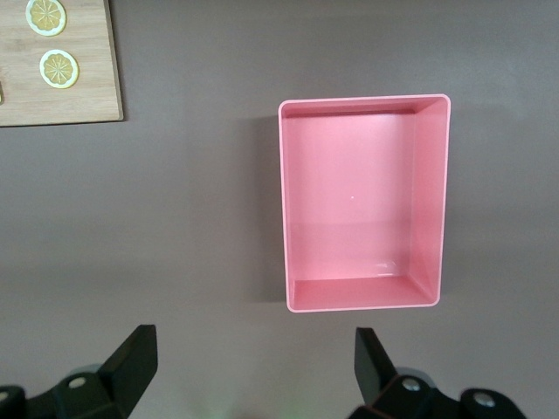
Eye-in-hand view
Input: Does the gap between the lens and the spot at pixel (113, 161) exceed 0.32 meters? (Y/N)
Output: Y
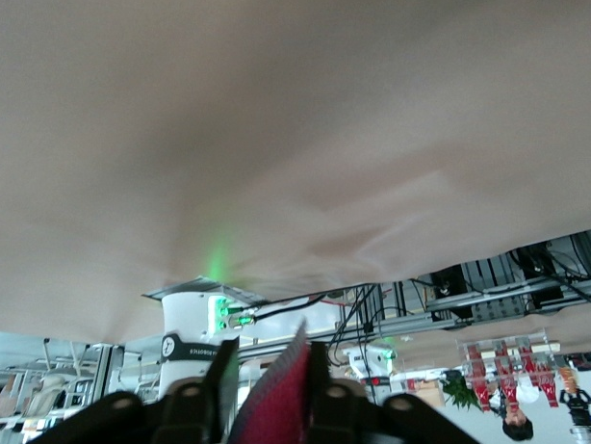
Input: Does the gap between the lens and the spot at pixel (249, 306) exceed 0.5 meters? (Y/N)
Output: Y
